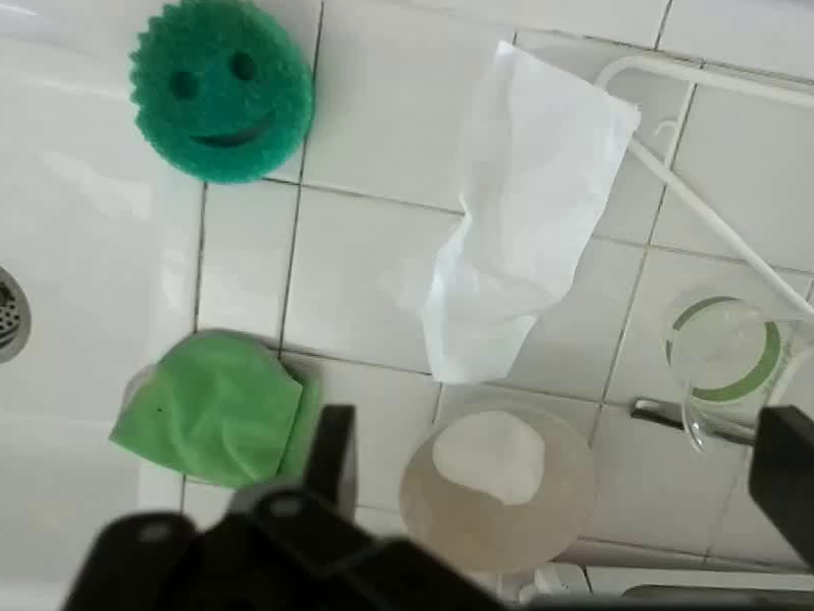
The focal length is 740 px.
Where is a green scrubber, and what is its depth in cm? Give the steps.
Location: (219, 70)
Endpoints: (133, 88), (311, 88)
Size in the image = 311 − 133 = 178 px
True size ≈ 9.4 cm
Depth = focal length × true size ÷ size in the image = 740 × 9.4 ÷ 178 = 39.1 cm
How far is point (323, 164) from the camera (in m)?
0.452
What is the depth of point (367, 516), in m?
0.543
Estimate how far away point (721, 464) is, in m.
0.529
